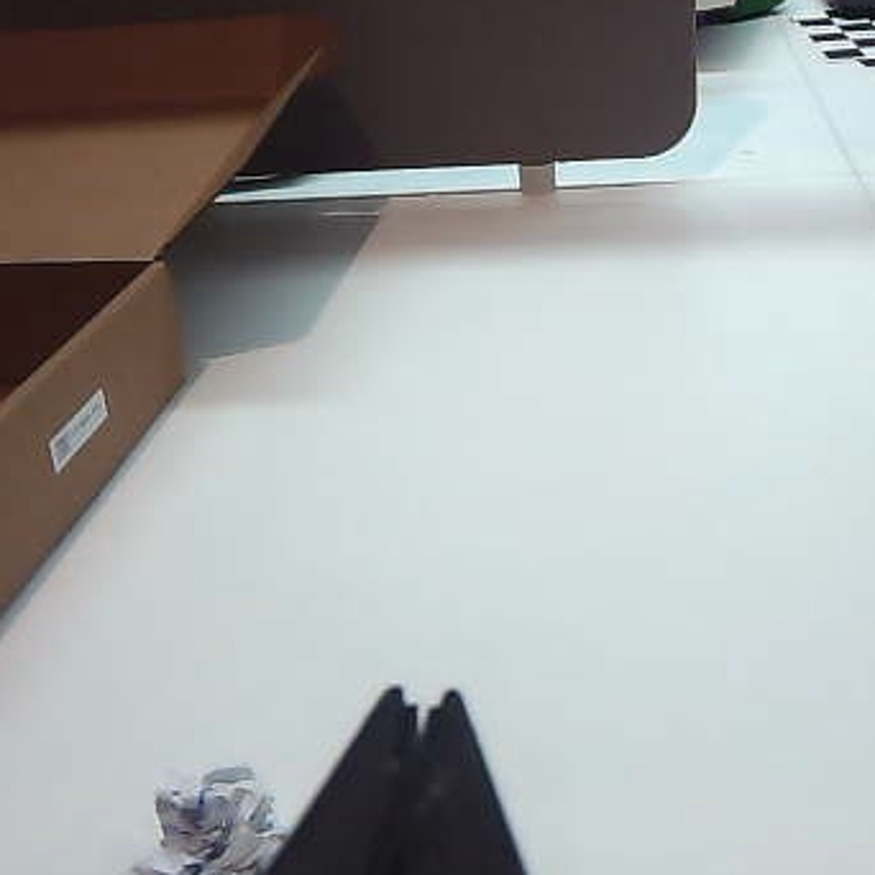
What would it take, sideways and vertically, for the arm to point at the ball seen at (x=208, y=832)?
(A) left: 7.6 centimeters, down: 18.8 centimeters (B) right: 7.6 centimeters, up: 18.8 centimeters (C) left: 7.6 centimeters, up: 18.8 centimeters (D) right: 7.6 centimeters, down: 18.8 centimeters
A

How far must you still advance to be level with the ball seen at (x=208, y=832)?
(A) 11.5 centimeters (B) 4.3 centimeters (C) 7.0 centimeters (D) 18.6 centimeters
A

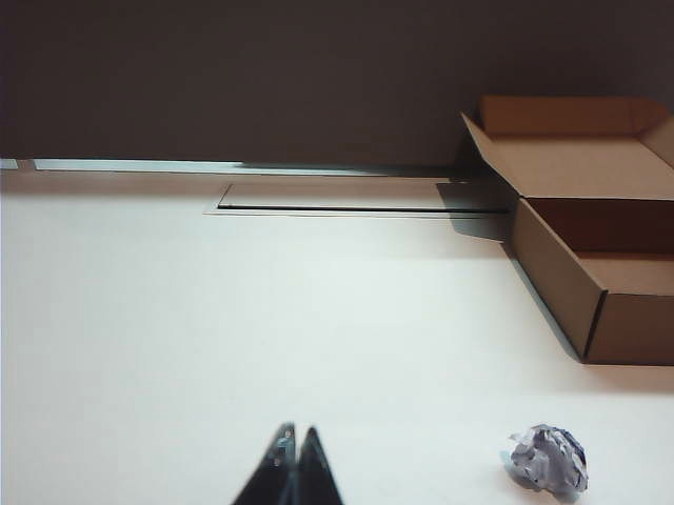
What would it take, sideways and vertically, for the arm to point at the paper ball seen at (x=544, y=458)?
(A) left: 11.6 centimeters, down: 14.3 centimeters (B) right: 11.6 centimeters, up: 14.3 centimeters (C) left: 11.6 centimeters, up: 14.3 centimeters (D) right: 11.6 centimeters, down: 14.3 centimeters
D

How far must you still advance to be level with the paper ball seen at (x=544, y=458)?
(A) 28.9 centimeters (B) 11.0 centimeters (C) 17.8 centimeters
B

